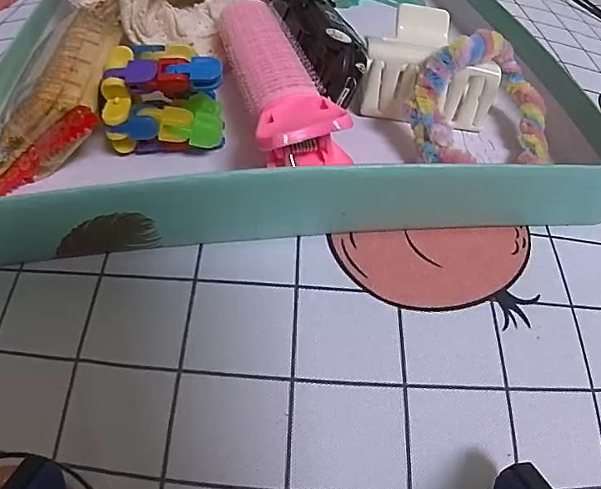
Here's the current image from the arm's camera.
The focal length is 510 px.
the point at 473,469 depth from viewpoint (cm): 11.3
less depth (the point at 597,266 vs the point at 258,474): point at 258,474
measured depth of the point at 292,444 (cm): 11.7
